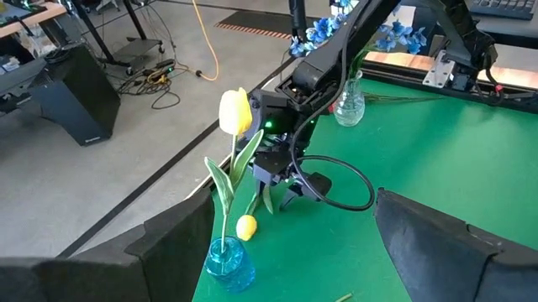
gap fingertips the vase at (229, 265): 326 millimetres
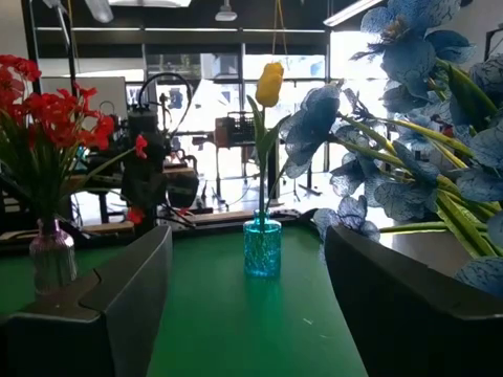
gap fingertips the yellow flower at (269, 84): 373 millimetres
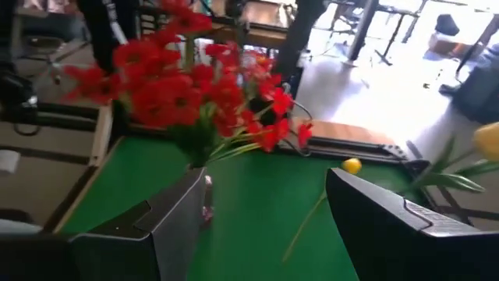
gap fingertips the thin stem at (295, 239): 395 millimetres
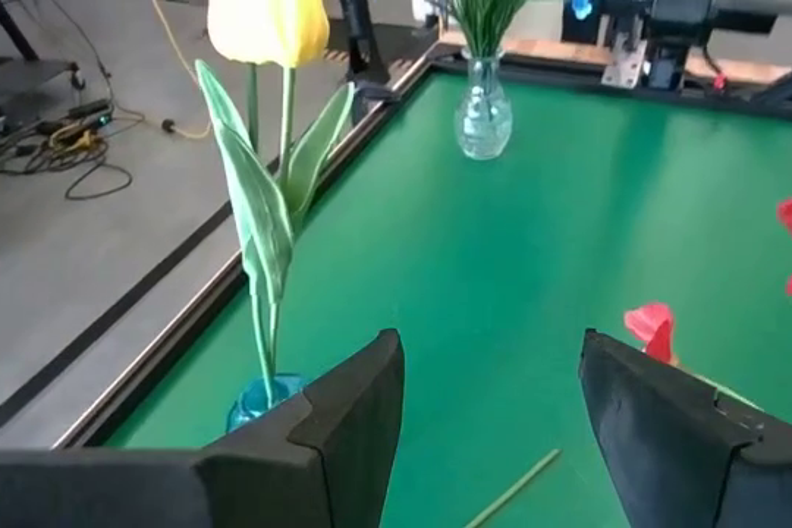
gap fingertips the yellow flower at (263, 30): 167 millimetres
